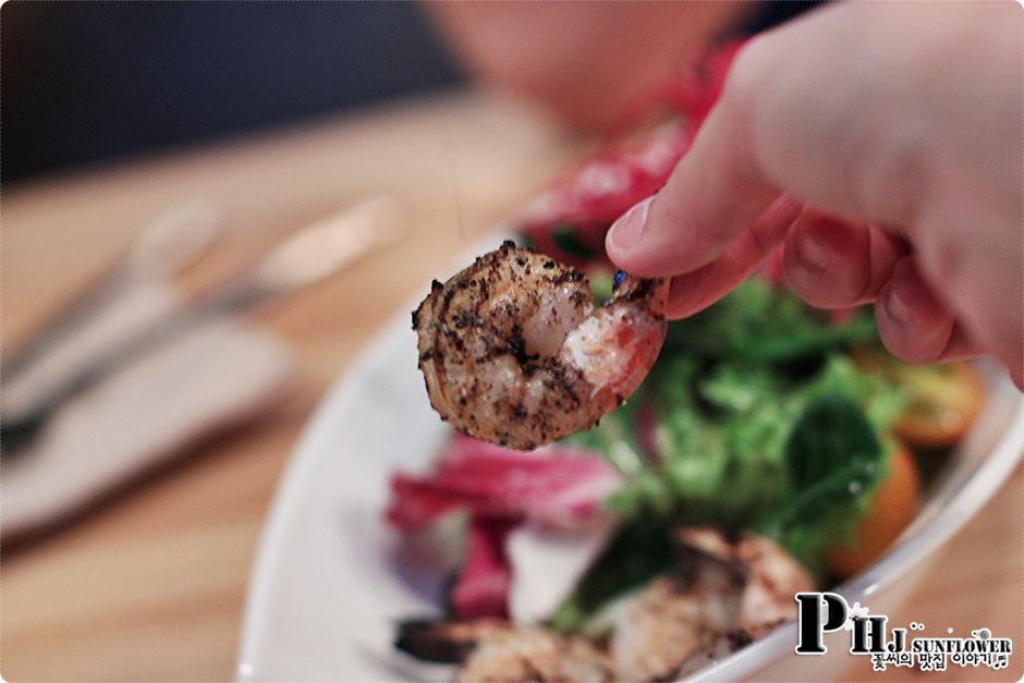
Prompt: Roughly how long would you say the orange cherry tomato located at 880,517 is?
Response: 3.3cm.

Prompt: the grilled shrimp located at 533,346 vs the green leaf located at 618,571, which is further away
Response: That's the green leaf.

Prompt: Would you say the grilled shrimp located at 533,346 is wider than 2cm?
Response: yes

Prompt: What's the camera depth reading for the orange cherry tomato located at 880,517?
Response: About 34.6cm.

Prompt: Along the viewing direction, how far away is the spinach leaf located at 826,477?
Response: It's about 34.0cm away.

